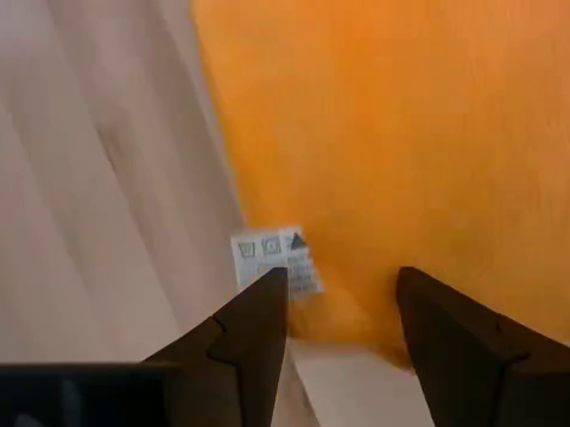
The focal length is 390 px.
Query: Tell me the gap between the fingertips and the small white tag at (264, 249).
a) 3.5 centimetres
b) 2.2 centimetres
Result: a
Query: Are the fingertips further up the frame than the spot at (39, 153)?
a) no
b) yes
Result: a
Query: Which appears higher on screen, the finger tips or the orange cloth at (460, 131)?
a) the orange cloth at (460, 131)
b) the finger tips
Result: a
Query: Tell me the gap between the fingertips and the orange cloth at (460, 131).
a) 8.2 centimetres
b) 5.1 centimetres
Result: b
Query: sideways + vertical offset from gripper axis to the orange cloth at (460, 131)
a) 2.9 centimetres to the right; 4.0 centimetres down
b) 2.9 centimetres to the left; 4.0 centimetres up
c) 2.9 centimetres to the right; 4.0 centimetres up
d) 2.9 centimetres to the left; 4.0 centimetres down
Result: c
